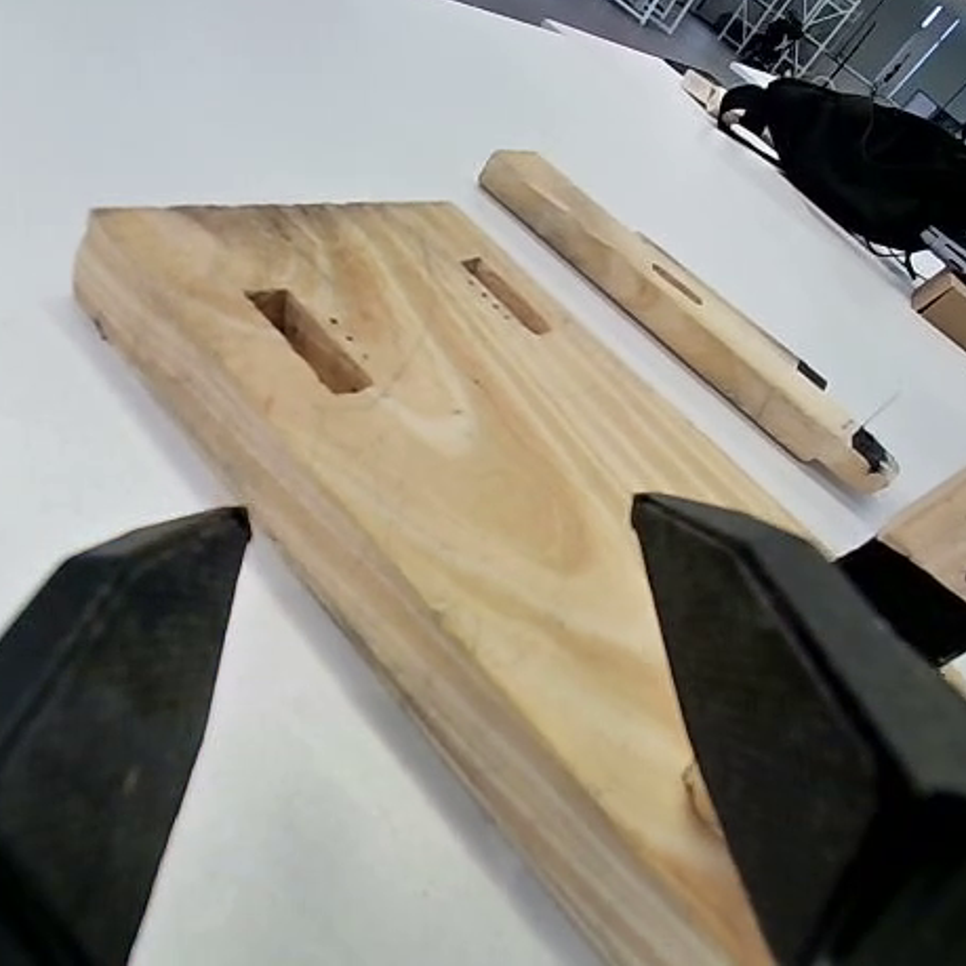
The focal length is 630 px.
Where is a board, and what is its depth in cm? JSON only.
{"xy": [739, 360], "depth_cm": 33.6}
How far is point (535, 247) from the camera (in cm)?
36.6
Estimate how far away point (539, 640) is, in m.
0.140
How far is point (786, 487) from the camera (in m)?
0.318
